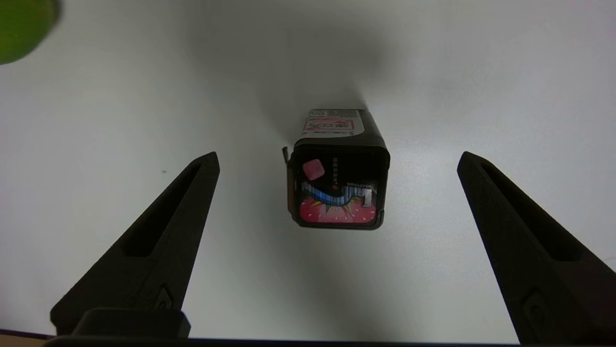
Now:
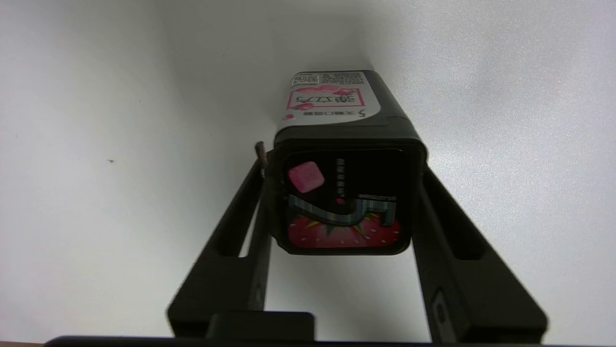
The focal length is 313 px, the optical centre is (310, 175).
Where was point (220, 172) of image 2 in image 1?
[247, 182]
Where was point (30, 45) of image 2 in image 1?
[124, 84]
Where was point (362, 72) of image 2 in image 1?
[357, 110]
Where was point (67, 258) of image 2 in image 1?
hidden
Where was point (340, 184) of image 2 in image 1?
[334, 175]
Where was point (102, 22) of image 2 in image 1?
[176, 70]
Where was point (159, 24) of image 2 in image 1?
[215, 73]
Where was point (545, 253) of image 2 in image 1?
hidden
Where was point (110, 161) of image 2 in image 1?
[163, 171]
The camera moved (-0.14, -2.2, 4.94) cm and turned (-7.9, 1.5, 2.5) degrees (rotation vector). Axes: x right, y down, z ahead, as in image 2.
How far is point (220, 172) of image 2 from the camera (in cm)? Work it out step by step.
In image 1: (247, 182)
Lens distortion: small
Without the rotation = (247, 182) rotated by (7.9, -1.5, -2.5) degrees = (237, 142)
Disparity in y = 142 − 172 = -30 px
Pixels from centre = 142 − 175 = -33 px
Depth = (focal length × move down − pixels from centre × move ahead) ÷ disparity = (313 × (-2.2) − (-33) × 4.94) ÷ (-30) = (-688.6 − (-163.02)) ÷ (-30) = -525.58 ÷ (-30) = 17.5 cm
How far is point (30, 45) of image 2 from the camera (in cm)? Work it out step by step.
In image 1: (124, 84)
Lens distortion: small
Without the rotation = (124, 84) rotated by (7.9, -1.5, -2.5) degrees = (98, 42)
Disparity in x = 98 − 30 = 68 px
Pixels from centre = 98 − 310 = -212 px
Depth = (focal length × move right − pixels from centre × move ahead) ÷ disparity = (313 × (-0.14) − (-212) × 4.94) ÷ 68 = (-43.82 − (-1047.28)) ÷ 68 = 1003.46 ÷ 68 = 14.8 cm
